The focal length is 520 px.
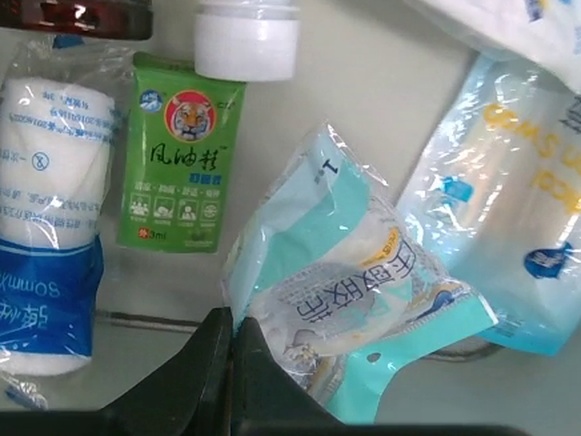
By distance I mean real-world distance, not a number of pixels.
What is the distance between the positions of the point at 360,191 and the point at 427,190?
8.4cm

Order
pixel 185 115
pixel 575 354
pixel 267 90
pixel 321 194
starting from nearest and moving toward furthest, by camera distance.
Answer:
pixel 321 194, pixel 185 115, pixel 267 90, pixel 575 354

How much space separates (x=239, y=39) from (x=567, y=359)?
18.1 cm

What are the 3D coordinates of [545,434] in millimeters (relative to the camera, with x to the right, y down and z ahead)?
(97, 82, 198)

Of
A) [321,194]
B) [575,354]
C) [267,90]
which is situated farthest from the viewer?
[575,354]

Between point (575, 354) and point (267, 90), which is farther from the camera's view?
point (575, 354)

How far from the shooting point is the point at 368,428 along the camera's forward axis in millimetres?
33

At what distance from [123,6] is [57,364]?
0.316 feet

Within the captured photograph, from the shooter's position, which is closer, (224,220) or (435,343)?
(435,343)

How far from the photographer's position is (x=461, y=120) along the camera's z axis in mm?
197

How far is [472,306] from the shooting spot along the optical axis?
0.161m

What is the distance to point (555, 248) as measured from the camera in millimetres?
195

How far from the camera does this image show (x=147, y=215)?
0.163 m

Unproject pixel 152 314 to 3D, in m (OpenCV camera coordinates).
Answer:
(-0.054, 0.038, 0.200)

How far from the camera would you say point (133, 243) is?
0.166m

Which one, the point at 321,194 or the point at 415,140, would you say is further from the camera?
the point at 415,140

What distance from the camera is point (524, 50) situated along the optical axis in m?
0.152

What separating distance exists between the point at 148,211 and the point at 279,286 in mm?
53

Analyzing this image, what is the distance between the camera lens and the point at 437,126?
199 millimetres

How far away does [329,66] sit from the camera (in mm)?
183

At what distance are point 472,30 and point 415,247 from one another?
2.33 inches

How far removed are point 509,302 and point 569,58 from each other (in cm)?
9.2

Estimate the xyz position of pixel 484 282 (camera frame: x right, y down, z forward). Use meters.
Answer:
(0.076, 0.025, 0.209)
